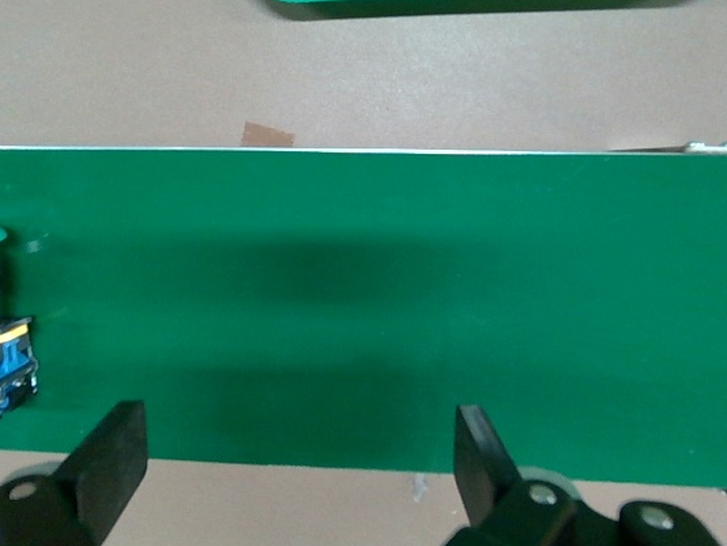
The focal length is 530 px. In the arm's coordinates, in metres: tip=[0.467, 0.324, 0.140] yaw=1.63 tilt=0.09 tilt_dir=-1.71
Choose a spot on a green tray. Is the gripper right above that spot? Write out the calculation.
Green tray: pixel (301, 307)
Where the gripper would land: (328, 342)
Error right in the image ~ -0.011 m
Error up in the image ~ 0.017 m
Image right, in the arm's axes = (cos(yaw), sin(yaw)) = (cos(1.63), sin(1.63)) = (-0.059, 0.998)
Image up, in the arm's axes = (-sin(yaw), cos(yaw)) = (-0.998, -0.059)
Move = error right * image right + error up * image up = -0.011 * (-0.059, 0.998) + 0.017 * (-0.998, -0.059) = (-0.016, -0.012) m
Goal = tip + move = (0.467, 0.324) + (-0.016, -0.012) = (0.451, 0.312) m
Length of the move = sqrt((-0.016)**2 + (-0.012)**2) = 0.02000 m
Lined up (within 0.02 m)? 0.02000 >= 0.02, so no
